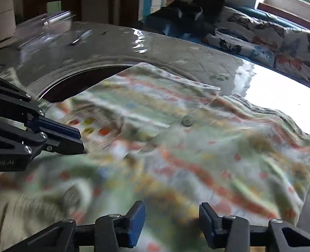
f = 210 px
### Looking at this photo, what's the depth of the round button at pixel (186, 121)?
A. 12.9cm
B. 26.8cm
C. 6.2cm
B.

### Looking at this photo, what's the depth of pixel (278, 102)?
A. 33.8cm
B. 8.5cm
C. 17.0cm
A.

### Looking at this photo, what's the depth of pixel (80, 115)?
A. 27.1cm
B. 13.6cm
A.

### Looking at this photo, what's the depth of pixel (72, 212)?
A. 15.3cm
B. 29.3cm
A.

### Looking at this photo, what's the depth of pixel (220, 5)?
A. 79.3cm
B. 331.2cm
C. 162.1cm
C.

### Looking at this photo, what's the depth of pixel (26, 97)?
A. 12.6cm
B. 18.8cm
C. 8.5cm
B.

